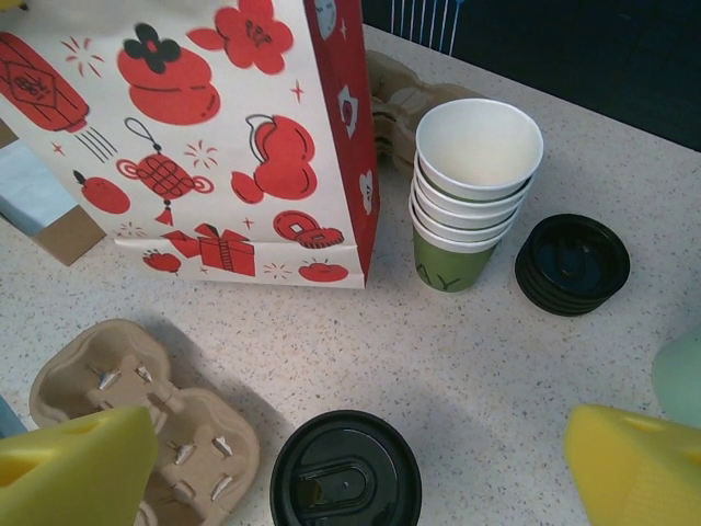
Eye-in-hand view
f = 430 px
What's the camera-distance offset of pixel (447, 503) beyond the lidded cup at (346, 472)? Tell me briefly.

Roughly 9.1 cm farther from the camera.

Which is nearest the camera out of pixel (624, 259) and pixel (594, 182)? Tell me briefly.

Pixel (624, 259) is the nearer one.

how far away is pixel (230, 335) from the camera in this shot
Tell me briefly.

I'd say 42.4 cm.

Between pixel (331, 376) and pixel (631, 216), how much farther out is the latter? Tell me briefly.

My estimate is 7.8 cm.

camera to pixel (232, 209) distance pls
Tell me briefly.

Depth: 31.3 cm.

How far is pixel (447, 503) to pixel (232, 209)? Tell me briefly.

Looks like 28.1 cm.

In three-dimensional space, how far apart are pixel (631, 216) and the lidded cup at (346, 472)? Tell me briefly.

I get 42.7 cm.

